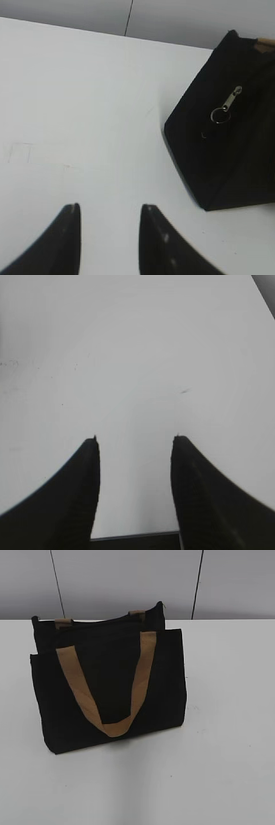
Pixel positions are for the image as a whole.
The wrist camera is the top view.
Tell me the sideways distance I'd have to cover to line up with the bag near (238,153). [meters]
right: 0.151 m
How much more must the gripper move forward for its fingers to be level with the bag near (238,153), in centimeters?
about 24.1 cm
